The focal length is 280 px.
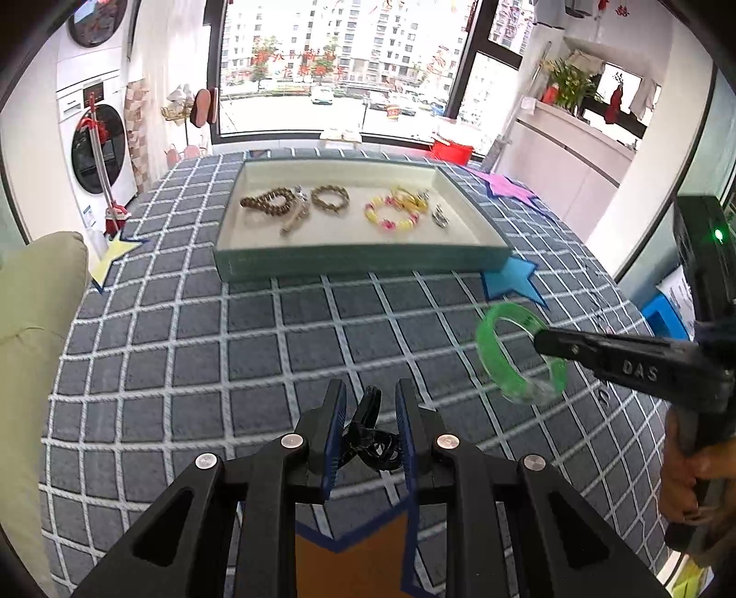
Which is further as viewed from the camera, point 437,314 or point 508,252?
point 508,252

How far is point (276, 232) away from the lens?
0.877 feet

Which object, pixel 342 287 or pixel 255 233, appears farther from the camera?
pixel 255 233

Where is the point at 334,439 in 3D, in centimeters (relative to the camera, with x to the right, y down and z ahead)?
(-1.1, 3.8, 8.0)

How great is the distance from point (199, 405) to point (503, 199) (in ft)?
1.76

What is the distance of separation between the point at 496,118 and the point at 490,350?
2.49m

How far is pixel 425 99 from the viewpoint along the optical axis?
1.65 meters

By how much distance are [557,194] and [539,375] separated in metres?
1.84

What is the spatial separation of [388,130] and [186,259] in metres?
2.12

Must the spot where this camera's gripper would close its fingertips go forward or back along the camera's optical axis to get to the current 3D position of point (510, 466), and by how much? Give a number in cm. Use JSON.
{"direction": "back", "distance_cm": 6.5}

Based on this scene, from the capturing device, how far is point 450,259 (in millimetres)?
261

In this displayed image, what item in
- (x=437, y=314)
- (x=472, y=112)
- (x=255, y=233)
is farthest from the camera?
(x=472, y=112)

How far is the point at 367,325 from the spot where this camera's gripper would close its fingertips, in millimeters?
89

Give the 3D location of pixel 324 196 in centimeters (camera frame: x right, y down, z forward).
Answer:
(-5.8, -14.6, 32.7)

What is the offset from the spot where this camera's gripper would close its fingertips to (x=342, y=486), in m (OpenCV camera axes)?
(-0.016, 0.062, 0.008)

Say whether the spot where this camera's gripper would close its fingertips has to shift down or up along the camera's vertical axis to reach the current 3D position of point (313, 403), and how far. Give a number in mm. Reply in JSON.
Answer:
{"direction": "down", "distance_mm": 20}

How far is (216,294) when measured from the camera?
20.9cm

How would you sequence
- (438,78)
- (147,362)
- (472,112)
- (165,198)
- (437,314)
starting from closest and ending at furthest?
1. (147,362)
2. (437,314)
3. (165,198)
4. (438,78)
5. (472,112)

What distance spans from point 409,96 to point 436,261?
82.08 inches

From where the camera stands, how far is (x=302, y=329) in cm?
20.3

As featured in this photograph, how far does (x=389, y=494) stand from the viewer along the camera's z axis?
140mm

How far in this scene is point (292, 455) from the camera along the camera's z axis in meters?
0.07

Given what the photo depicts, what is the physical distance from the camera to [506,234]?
362 mm

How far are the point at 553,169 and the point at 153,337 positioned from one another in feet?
6.93

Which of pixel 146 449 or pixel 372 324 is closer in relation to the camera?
pixel 146 449

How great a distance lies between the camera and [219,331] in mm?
188

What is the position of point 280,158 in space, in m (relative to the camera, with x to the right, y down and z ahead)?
(-0.123, -0.212, 0.330)
